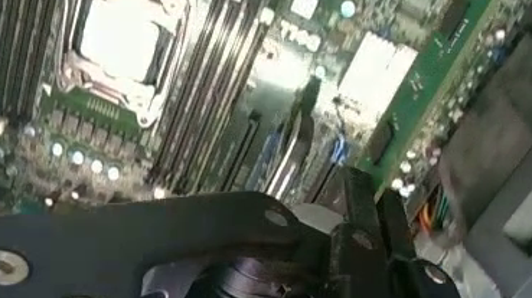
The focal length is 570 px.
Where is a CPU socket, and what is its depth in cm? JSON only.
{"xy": [123, 22], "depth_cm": 34.7}
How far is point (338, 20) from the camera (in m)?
0.349
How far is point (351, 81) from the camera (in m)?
0.359
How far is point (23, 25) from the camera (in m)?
0.355
